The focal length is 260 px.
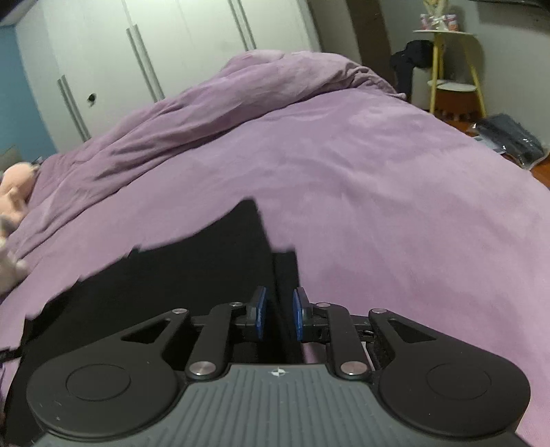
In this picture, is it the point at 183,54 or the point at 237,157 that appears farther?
the point at 183,54

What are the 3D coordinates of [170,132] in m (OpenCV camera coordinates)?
(-0.297, -0.275, 0.622)

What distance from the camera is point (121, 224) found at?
0.409 m

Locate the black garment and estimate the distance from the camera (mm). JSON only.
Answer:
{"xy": [193, 275], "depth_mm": 208}

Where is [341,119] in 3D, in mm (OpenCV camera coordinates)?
(119, -213, 442)

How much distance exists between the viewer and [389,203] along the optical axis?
0.756 ft

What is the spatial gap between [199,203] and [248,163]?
0.110m

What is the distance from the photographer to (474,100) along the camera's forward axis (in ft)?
3.909

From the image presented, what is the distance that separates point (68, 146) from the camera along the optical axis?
1630mm

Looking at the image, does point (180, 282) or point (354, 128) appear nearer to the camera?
point (180, 282)

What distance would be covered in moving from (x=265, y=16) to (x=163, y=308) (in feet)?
6.472

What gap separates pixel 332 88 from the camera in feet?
2.201

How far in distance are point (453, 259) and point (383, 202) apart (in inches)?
3.68

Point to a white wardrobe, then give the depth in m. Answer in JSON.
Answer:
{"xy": [137, 51], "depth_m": 1.340}

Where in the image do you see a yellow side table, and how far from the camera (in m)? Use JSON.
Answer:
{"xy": [455, 86], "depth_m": 1.177}

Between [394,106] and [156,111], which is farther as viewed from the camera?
[156,111]

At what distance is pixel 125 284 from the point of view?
223 mm

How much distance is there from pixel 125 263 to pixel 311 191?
241 millimetres

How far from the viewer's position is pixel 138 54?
1.353 metres

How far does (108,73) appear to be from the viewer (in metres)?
1.375
